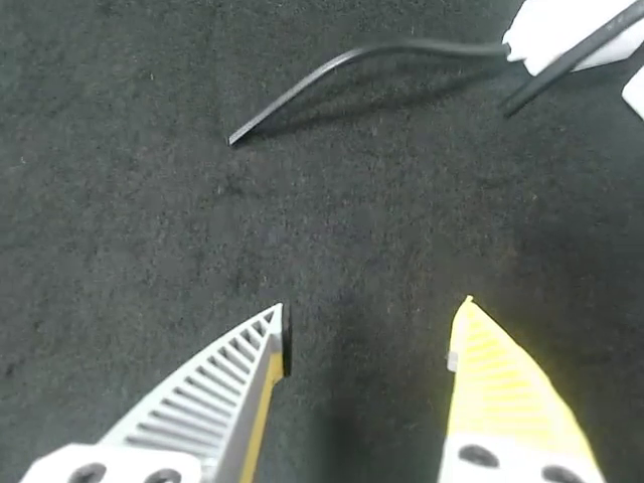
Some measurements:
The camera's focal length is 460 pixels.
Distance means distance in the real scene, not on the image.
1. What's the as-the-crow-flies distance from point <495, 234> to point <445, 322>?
Around 40 millimeters.
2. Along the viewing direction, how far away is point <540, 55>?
Around 189 millimeters.
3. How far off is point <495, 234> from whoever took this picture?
Around 173 millimeters.
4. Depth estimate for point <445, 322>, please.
Around 162 millimeters.
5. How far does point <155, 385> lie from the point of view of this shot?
Around 157 millimeters.
